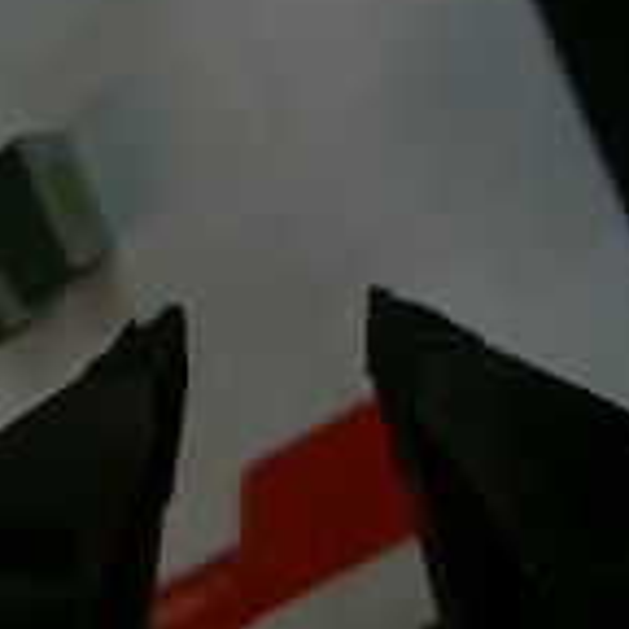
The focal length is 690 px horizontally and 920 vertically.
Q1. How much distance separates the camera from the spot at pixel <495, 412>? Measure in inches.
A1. It's about 3.7 inches away.

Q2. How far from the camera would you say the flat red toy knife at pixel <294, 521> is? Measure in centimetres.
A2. The camera is 24.8 centimetres from the flat red toy knife at pixel <294, 521>.

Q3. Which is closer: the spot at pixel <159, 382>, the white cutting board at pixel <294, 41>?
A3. It's the spot at pixel <159, 382>.

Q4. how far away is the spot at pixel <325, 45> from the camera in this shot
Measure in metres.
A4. It's about 0.220 metres away.

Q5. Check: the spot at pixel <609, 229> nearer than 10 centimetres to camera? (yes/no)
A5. No

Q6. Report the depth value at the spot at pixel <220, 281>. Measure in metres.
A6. 0.237 metres, roughly.

